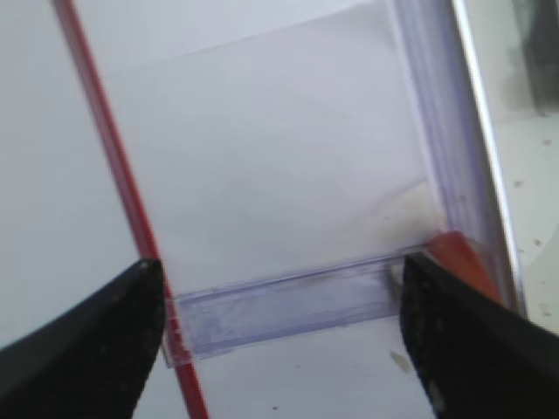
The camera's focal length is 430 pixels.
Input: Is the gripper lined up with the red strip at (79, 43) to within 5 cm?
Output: No
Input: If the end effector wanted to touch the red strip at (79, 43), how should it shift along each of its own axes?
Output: 10.2 cm to the left / 6.0 cm up / 12.9 cm forward
